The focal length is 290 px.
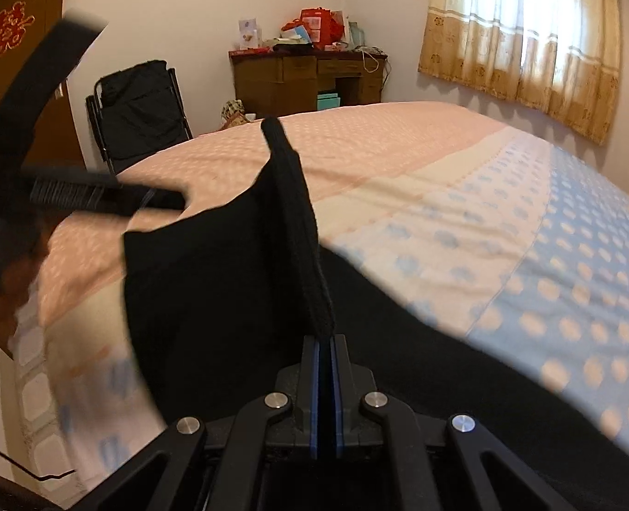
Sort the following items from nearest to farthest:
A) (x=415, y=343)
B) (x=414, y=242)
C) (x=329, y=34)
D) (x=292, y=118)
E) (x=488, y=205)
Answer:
(x=415, y=343), (x=414, y=242), (x=488, y=205), (x=292, y=118), (x=329, y=34)

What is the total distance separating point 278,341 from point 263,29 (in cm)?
238.5

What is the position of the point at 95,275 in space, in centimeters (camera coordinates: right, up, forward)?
(-23.2, -1.7, 23.5)

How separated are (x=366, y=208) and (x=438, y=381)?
234 millimetres

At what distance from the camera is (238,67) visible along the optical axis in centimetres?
171.0

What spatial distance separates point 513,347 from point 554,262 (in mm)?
188

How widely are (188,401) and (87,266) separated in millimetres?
210

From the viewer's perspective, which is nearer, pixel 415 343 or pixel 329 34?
pixel 415 343

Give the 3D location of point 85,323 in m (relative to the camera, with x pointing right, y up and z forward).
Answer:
(-0.212, -0.058, 0.193)

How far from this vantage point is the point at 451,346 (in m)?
0.20

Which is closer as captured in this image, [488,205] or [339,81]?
[488,205]

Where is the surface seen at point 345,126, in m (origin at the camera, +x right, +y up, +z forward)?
(0.069, 0.295, 0.603)

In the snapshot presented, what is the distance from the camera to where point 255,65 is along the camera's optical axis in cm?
158.8

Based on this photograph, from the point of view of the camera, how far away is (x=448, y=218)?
0.34 metres

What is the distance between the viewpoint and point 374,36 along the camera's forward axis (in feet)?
6.41

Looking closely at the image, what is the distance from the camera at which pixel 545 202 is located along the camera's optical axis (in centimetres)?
41.5

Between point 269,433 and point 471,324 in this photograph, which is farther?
point 471,324

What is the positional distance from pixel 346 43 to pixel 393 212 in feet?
7.60

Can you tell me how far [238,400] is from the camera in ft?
0.53

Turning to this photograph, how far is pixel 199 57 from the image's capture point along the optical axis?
1.52 metres

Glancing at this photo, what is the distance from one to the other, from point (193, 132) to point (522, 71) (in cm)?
240.6

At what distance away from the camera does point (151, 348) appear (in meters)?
0.18

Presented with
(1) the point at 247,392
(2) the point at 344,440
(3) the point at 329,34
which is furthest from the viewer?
(3) the point at 329,34
